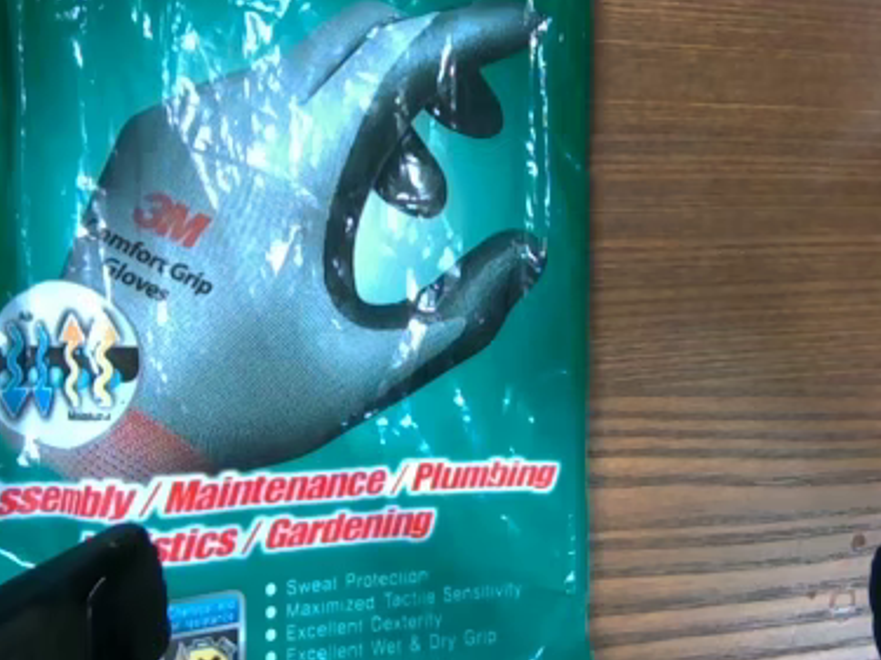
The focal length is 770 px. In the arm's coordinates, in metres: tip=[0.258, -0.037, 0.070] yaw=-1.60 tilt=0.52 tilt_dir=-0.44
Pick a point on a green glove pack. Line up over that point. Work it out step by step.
Green glove pack: at (264, 55)
Spot straight below the gripper: (453, 455)
Offset right in the image ≈ -0.039 m
Offset up in the image ≈ 0.082 m
Image right, in the arm's axes = (cos(yaw), sin(yaw)) = (cos(-1.60), sin(-1.60)) = (-0.029, -1.000)
Image up, in the arm's axes = (-sin(yaw), cos(yaw)) = (1.000, -0.029)
Move = offset right × image right + offset up × image up = -0.039 × (-0.029, -1.000) + 0.082 × (1.000, -0.029) = (0.083, 0.037) m
Target = tip + move = (0.258, -0.037) + (0.083, 0.037) = (0.341, 0.000) m
Distance to move = √(0.083² + 0.037²) = 0.091 m
Already lined up (within 0.02 m)? 0.091 ≥ 0.02, so no
